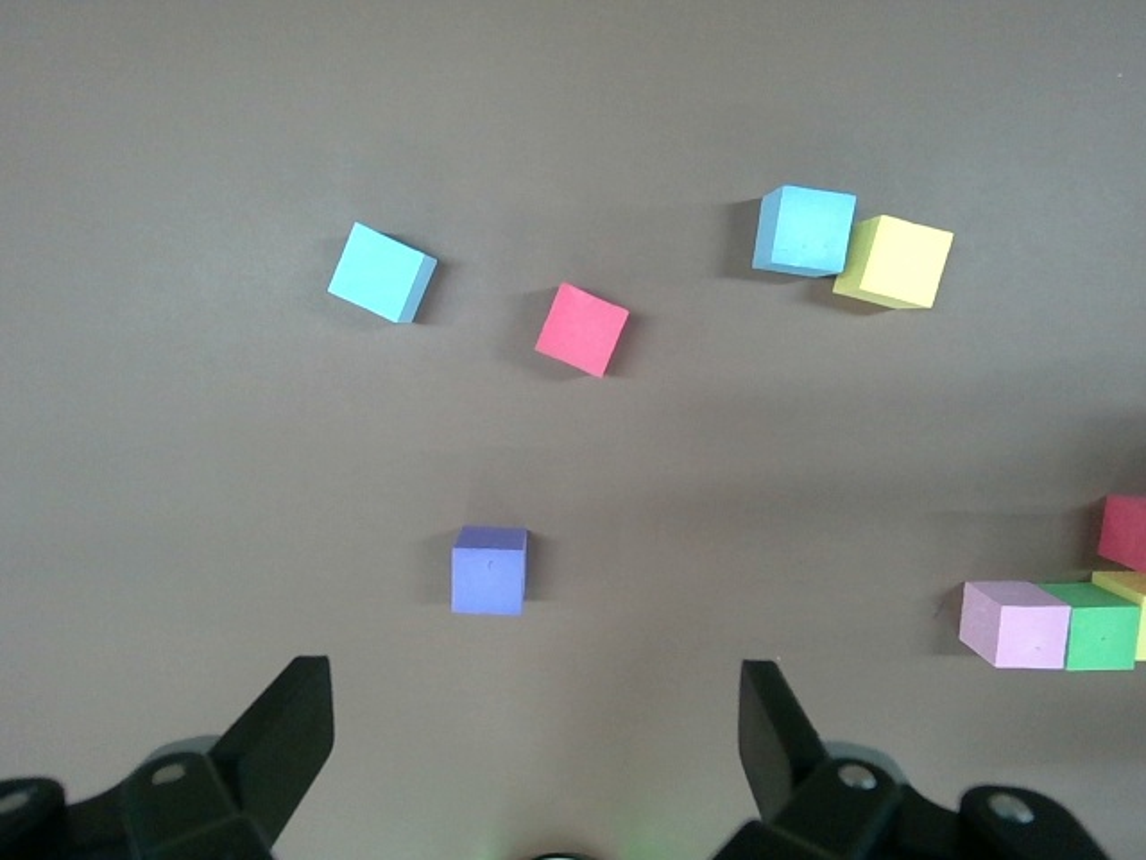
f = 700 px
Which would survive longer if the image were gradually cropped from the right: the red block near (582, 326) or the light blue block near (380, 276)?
the light blue block
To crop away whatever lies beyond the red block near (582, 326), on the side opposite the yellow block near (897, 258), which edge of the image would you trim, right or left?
left
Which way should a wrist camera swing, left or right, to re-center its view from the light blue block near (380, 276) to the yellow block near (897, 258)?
right
